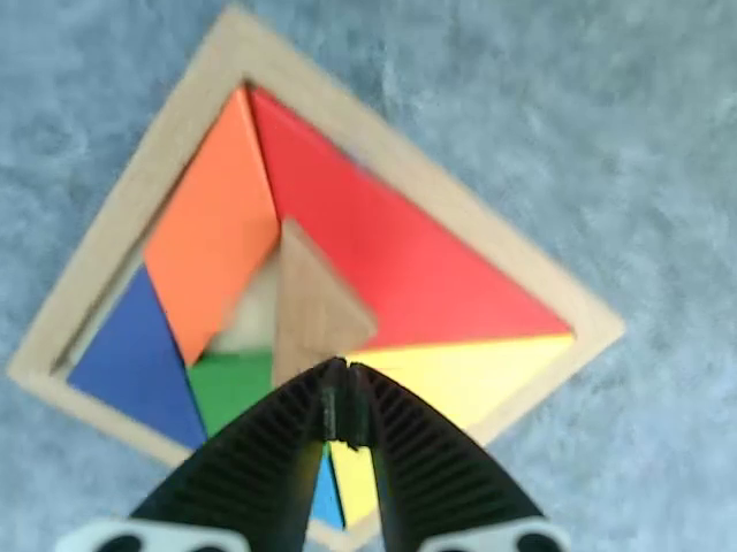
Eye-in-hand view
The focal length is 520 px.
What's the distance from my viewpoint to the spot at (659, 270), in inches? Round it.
about 5 in
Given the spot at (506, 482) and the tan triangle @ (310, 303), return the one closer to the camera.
the spot at (506, 482)
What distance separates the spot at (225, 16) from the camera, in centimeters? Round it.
about 10 cm
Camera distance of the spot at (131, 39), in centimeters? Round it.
about 11 cm
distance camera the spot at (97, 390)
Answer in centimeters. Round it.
about 15 cm
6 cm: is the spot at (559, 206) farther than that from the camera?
yes
